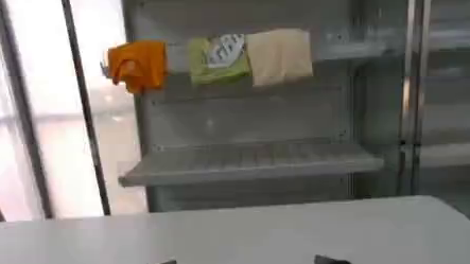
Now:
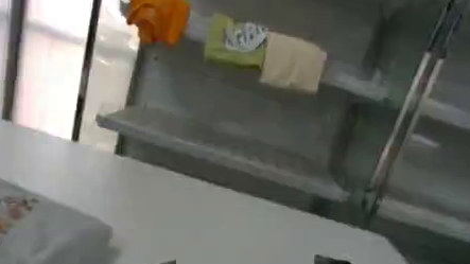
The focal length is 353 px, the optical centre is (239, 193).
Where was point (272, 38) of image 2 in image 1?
[249, 40]
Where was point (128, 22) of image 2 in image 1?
[115, 82]
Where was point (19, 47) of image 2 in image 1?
[36, 142]
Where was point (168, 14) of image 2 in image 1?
[146, 60]
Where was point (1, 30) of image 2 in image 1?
[14, 133]
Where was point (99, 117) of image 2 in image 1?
[120, 178]
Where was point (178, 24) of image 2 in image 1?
[159, 66]
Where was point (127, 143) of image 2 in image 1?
[157, 191]
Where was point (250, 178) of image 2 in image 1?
[283, 179]
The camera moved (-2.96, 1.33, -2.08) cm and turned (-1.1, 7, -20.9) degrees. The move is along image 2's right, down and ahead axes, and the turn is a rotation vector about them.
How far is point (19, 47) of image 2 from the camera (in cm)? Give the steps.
Same point in image 1: (36, 142)
Lens distortion: small
With the camera's turn undone = (36, 142) rotated by (1.1, -7, 20.9) degrees = (10, 48)
Shift in x = 10 − 19 = -9 px, too small to triangulate
Estimated depth ≈ 171.0 cm
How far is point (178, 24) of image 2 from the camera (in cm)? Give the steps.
Same point in image 1: (159, 66)
Lens distortion: small
With the camera's turn undone = (159, 66) rotated by (1.1, -7, 20.9) degrees = (167, 26)
Shift in x = 167 − 178 = -11 px
Pixels from centre = 167 − 239 = -72 px
Depth = (focal length × move right − pixels from centre × move ahead) ÷ shift = (353 × (-2.96) − (-72) × (-2.08)) ÷ (-11) = (-1044.88 − 149.76) ÷ (-11) = -1194.64 ÷ (-11) = 108.6 cm
